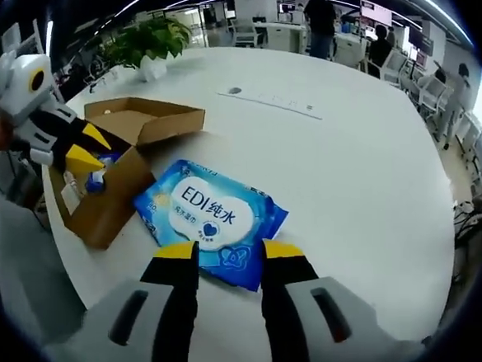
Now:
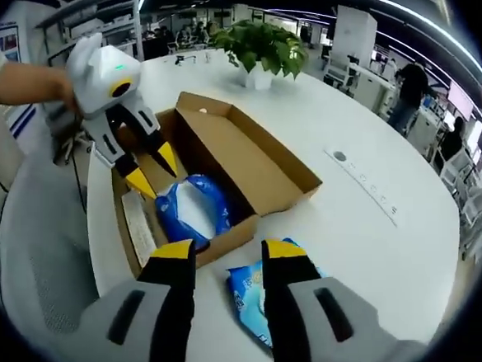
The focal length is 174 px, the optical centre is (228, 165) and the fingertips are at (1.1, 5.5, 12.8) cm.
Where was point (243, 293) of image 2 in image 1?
[151, 218]
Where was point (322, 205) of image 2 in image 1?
[220, 130]
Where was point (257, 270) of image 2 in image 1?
[157, 194]
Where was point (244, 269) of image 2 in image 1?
[143, 195]
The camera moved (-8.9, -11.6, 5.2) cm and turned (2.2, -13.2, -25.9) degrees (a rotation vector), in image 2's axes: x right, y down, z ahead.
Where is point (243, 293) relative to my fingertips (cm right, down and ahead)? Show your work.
In image 1: (151, 218)
Lens distortion: too large to triangulate
Depth by eye ≈ 16.3 cm
Right of the camera ≈ 1.8 cm
Down from the camera ≈ 15.1 cm
From the fingertips = (right, down, depth) − fingertips = (1.8, 15.1, 16.3) − (1.1, 5.5, 12.8) = (0.7, 9.6, 3.5) cm
Between the fingers? no
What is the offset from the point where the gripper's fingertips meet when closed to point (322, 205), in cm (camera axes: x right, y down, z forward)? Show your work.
In image 1: (220, 130)
Lens distortion: too large to triangulate
Depth by eye ≈ 29.1 cm
Right of the camera ≈ 18.1 cm
Down from the camera ≈ 7.7 cm
From the fingertips = (right, down, depth) − fingertips = (18.1, 7.7, 29.1) − (1.1, 5.5, 12.8) = (17.0, 2.2, 16.3) cm
Between the fingers? no
